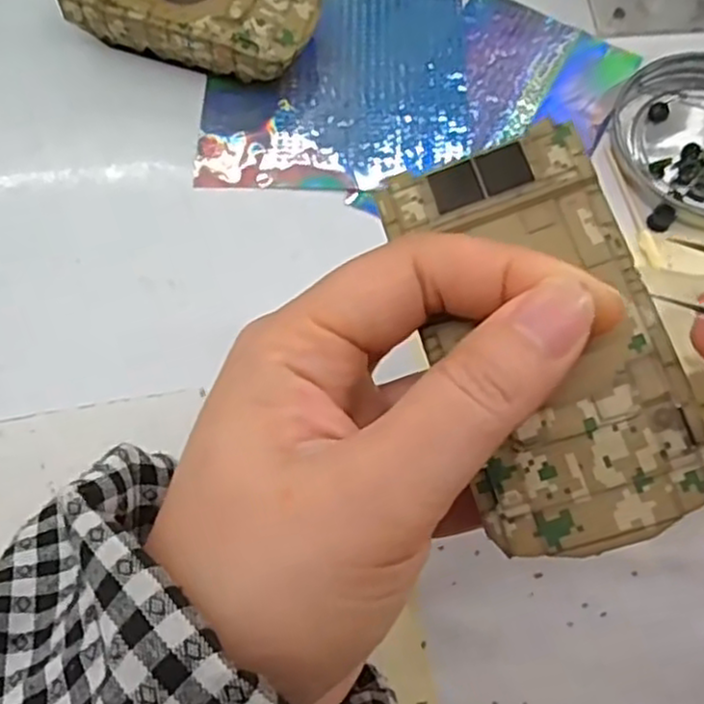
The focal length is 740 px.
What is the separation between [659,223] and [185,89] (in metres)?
0.193

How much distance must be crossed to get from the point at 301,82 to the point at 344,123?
0.089 feet

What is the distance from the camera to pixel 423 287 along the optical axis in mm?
163

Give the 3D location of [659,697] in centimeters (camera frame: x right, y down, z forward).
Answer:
(9.2, 10.4, 21.9)

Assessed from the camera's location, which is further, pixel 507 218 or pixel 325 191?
pixel 325 191

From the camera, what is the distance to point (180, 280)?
0.272m

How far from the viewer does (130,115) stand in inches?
12.01

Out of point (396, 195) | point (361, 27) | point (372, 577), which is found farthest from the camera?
point (361, 27)

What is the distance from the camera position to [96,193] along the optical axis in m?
0.288

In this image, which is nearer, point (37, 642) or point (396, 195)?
point (37, 642)

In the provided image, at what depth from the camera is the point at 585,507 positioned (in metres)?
0.158

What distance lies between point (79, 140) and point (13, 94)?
3.6 cm

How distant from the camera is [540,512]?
0.522 feet

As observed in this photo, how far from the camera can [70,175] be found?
0.292 metres

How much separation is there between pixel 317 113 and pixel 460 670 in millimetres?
216

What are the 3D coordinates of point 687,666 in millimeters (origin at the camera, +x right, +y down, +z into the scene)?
(102, 96, 224)

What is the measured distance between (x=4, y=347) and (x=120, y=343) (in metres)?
0.042

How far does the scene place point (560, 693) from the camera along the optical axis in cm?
21.8

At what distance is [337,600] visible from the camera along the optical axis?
13.0 cm

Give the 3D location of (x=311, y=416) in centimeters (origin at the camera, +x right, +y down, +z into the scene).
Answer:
(-0.8, 1.3, 15.1)

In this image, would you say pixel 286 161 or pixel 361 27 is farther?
pixel 361 27

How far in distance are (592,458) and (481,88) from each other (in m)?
0.201

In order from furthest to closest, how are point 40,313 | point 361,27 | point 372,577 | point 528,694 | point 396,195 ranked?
point 361,27, point 40,313, point 528,694, point 396,195, point 372,577
